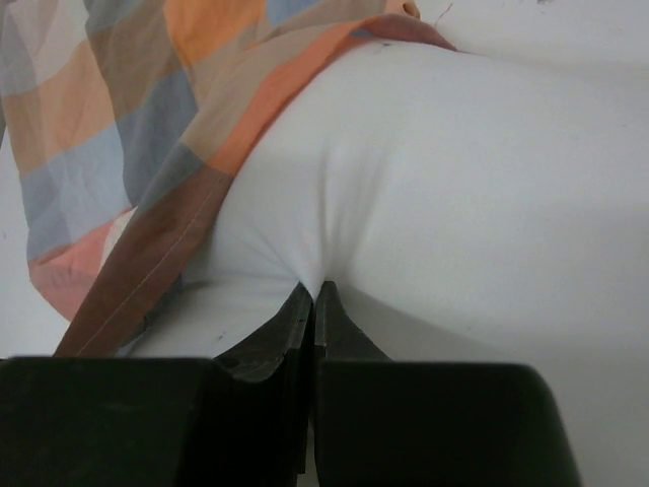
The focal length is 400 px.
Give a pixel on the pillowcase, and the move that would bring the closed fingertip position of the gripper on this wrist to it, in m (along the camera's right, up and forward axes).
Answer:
(132, 102), offset (-0.203, 0.161, 0.259)

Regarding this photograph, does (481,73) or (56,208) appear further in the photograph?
(56,208)

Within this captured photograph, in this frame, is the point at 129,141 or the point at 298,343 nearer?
the point at 298,343

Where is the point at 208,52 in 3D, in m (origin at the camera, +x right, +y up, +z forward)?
(-0.119, 0.179, 0.375)

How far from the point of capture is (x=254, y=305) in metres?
0.155

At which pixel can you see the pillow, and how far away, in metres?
[456, 203], 0.143 metres

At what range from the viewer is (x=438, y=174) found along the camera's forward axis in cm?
14.7

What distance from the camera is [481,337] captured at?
0.439 feet

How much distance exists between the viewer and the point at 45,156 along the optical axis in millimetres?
451

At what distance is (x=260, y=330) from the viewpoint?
9.7 cm

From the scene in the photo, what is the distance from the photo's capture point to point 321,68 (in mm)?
168

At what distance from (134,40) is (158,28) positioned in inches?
1.34

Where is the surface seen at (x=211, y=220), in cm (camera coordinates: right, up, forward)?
(-5.0, 0.8, 16.4)

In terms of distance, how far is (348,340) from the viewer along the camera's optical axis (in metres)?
0.090

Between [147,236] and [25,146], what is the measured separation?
1.395ft

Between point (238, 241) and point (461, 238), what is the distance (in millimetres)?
84

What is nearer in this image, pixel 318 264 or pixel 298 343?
pixel 298 343

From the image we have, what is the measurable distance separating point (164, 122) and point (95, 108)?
10.2 cm

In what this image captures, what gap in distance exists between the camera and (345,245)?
0.143 metres
